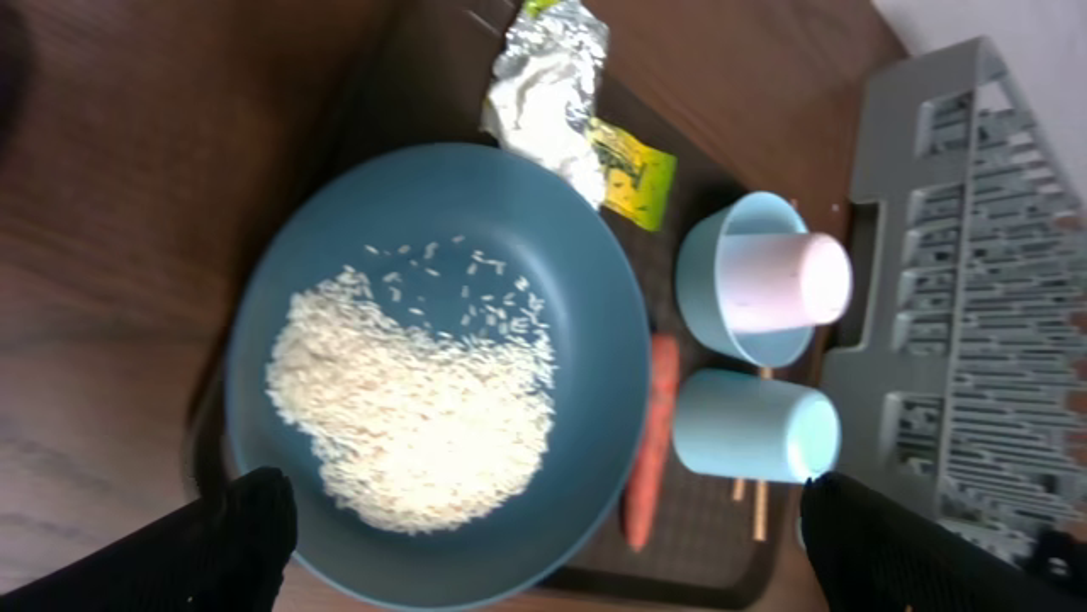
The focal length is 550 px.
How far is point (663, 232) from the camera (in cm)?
37.7
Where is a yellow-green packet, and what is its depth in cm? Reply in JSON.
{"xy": [639, 167], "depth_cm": 34.6}
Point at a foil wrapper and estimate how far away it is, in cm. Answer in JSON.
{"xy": [549, 65], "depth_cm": 28.0}
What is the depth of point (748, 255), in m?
0.354
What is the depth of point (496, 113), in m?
0.283
